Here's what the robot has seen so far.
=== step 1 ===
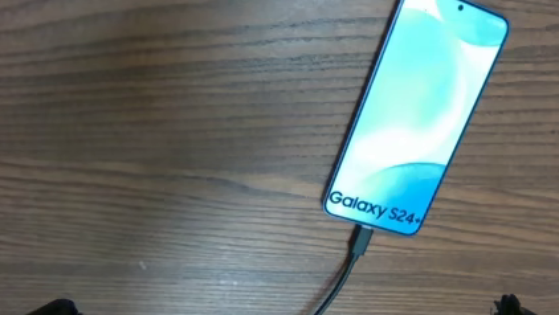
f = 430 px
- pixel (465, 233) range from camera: 0.326 m
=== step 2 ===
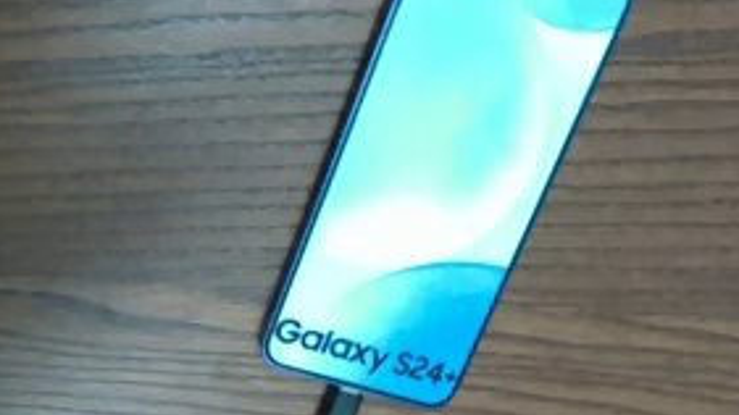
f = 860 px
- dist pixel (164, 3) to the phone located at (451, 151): 0.106 m
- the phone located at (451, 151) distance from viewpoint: 0.299 m
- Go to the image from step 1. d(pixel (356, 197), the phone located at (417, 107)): 0.074 m
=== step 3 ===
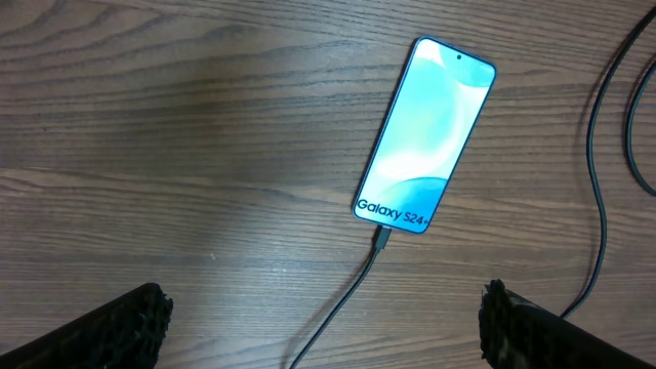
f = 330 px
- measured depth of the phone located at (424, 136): 0.286 m
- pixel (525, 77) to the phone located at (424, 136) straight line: 0.106 m
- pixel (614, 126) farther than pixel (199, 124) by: 0.055 m
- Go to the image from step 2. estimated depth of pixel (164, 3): 0.265 m
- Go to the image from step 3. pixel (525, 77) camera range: 0.291 m
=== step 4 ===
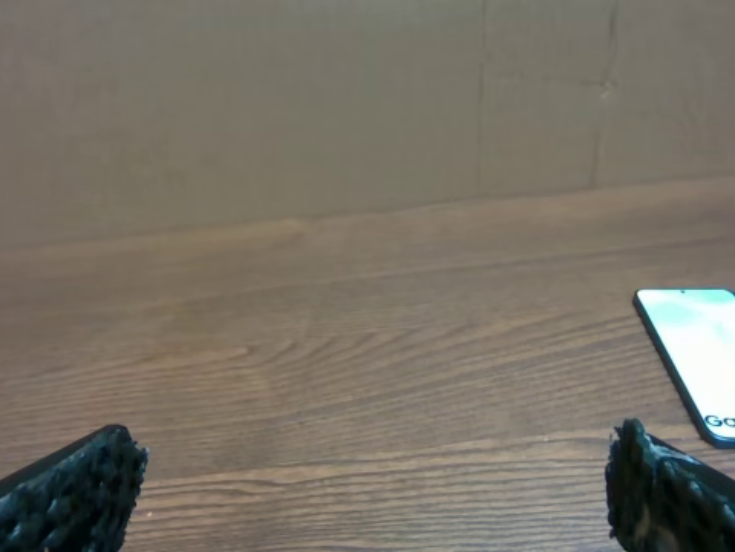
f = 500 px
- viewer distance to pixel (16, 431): 0.358 m
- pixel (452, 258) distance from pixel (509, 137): 0.188 m
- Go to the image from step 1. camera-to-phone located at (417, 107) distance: 0.285 m
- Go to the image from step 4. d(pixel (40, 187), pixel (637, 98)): 0.715 m
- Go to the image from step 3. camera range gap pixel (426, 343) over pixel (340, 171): 0.078 m
